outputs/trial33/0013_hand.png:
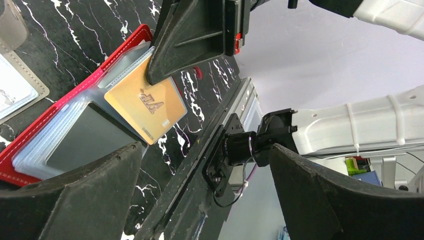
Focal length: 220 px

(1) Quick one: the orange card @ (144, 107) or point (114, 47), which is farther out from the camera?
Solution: point (114, 47)
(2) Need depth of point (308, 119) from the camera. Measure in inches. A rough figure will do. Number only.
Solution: 14
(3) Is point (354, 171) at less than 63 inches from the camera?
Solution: no
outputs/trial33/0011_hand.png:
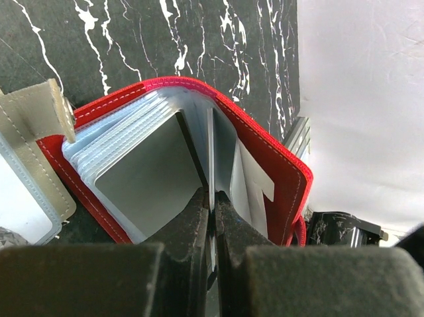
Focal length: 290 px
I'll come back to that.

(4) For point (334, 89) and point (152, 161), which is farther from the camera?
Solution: point (334, 89)
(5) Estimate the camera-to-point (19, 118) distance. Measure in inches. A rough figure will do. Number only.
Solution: 5
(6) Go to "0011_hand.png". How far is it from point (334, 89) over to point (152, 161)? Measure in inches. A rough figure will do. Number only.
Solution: 19
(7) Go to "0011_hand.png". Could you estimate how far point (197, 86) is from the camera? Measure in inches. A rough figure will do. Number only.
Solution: 5
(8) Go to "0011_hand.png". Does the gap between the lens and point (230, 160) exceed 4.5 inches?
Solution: yes
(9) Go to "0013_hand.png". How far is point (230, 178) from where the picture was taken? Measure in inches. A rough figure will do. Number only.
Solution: 18
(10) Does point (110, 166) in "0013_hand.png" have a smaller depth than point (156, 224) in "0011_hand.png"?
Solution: yes
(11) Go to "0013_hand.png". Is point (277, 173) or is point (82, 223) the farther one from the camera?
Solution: point (277, 173)
